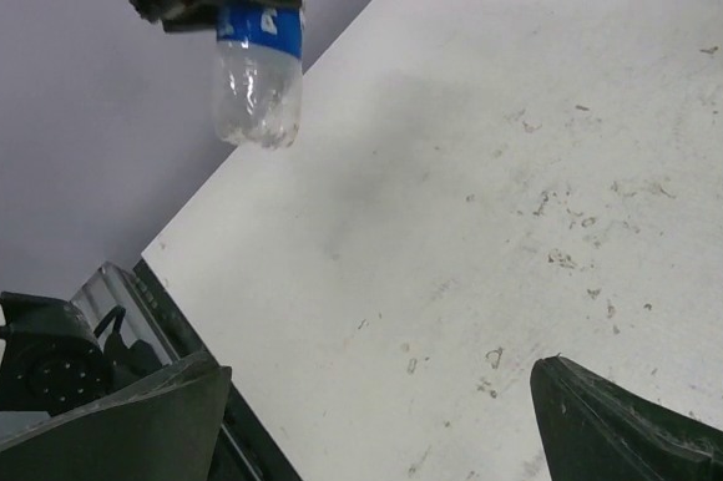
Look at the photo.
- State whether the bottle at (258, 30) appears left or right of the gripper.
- Left
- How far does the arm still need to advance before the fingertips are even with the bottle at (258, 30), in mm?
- 307 mm
